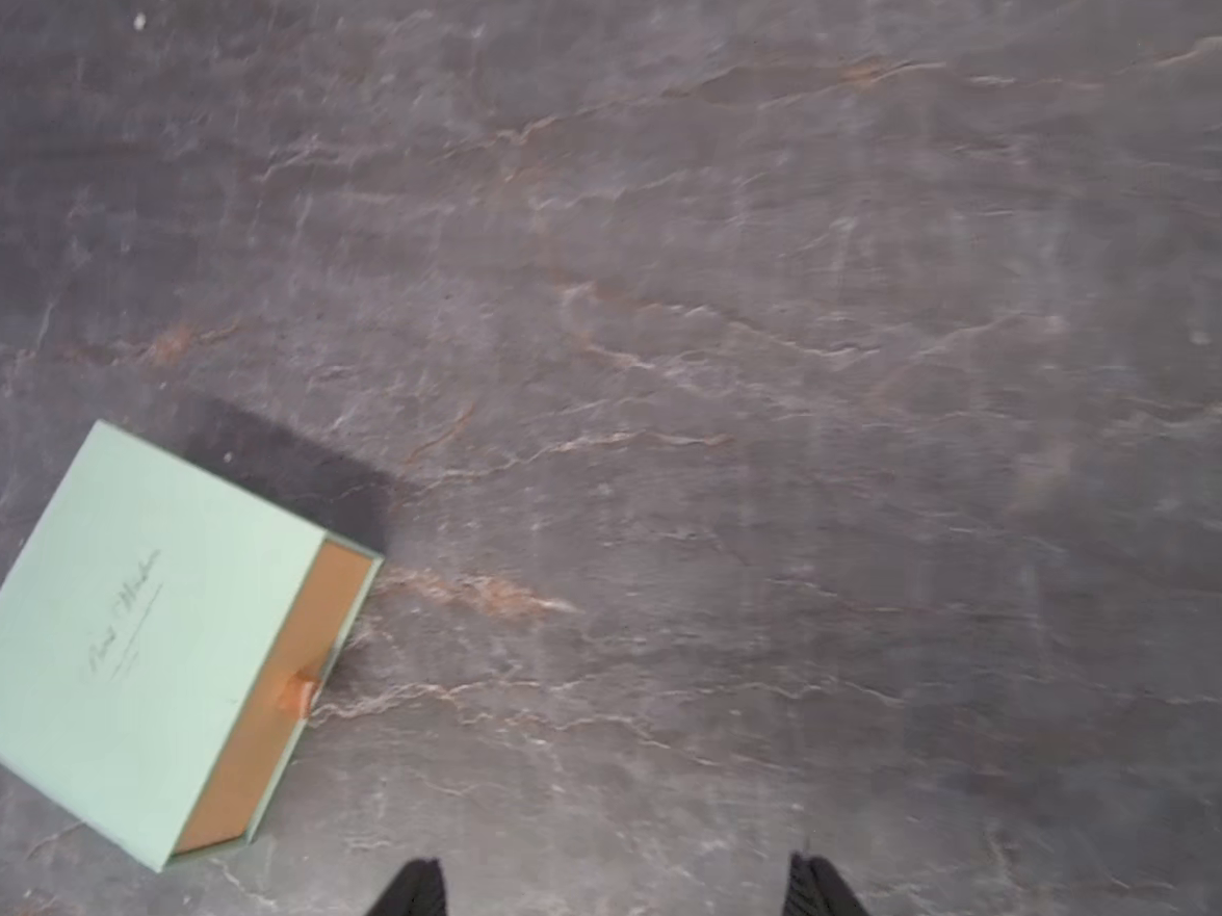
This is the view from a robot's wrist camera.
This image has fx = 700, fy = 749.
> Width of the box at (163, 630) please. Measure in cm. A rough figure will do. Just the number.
10
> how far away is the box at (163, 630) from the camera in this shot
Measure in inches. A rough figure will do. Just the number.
8
